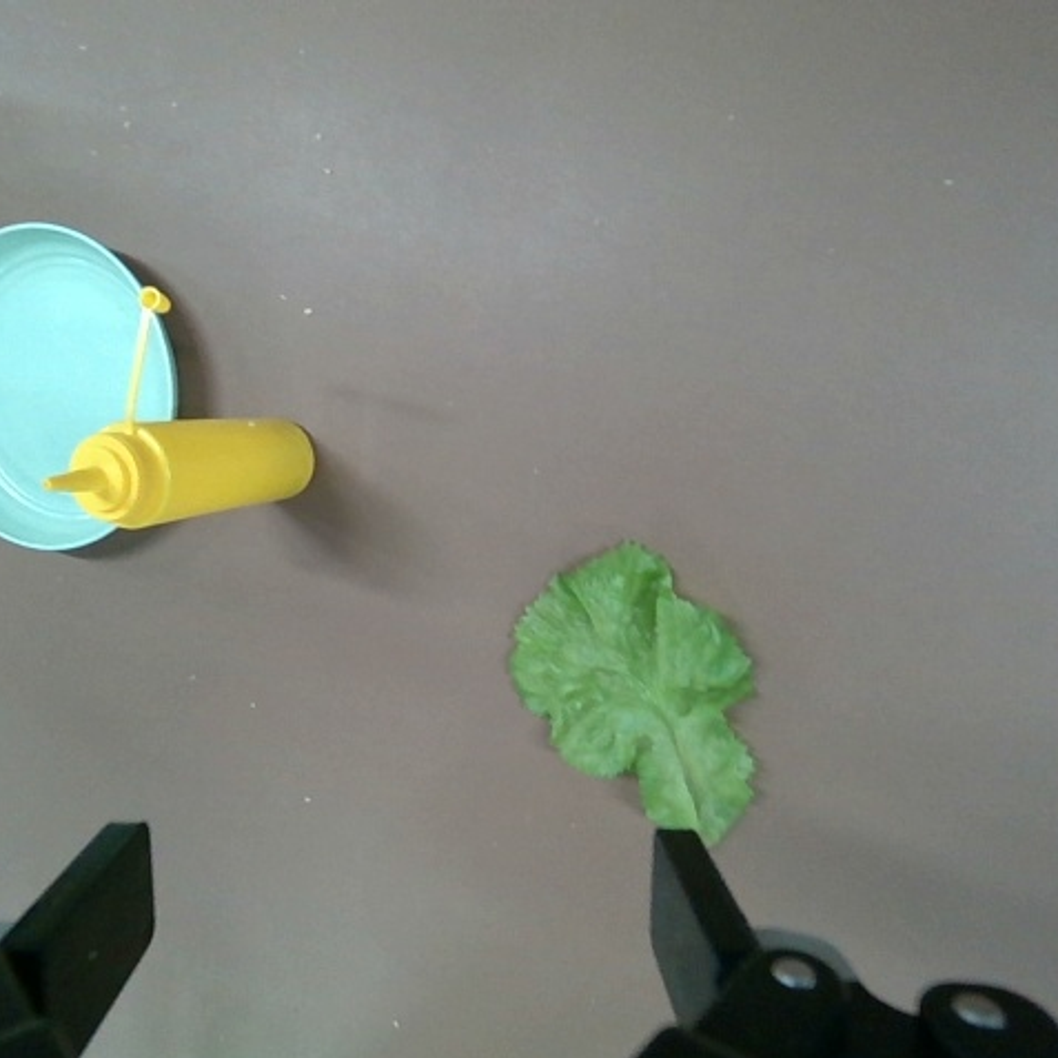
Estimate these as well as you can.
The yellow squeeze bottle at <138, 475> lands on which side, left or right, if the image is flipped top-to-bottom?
left
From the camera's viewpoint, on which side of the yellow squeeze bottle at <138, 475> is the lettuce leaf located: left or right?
right
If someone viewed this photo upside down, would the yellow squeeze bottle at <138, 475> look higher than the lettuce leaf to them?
no
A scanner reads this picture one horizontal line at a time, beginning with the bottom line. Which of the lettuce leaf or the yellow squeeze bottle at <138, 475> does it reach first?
the lettuce leaf
